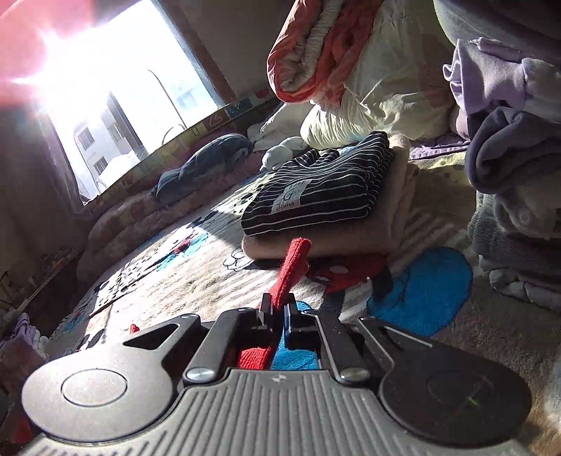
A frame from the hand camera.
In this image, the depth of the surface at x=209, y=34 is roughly 52 in.
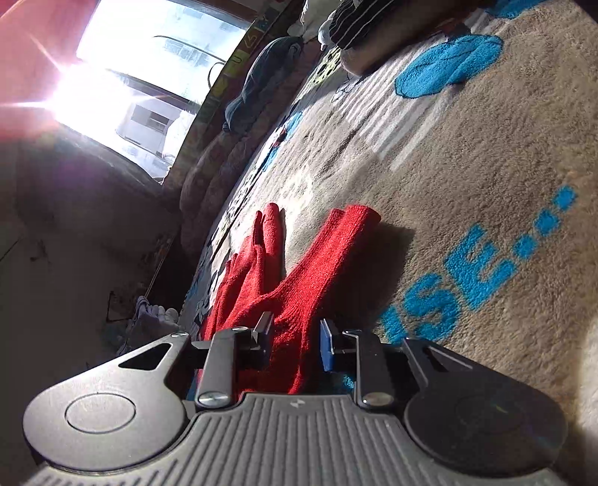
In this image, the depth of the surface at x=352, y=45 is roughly 11 in.
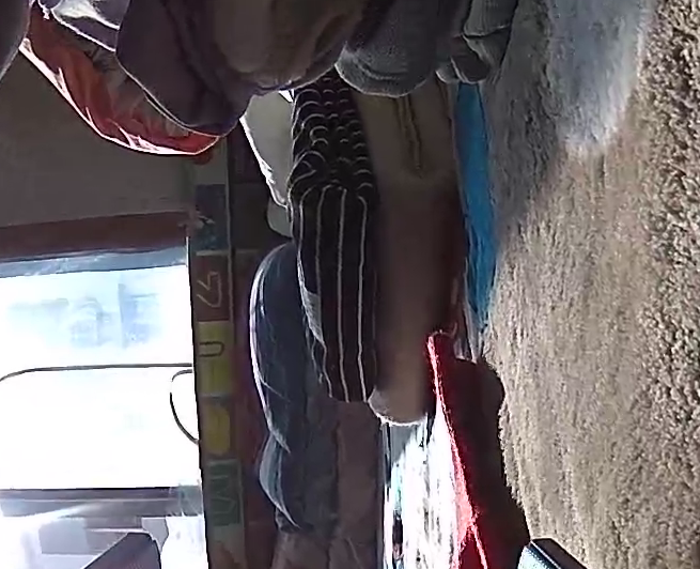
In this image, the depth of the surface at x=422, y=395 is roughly 20 in.
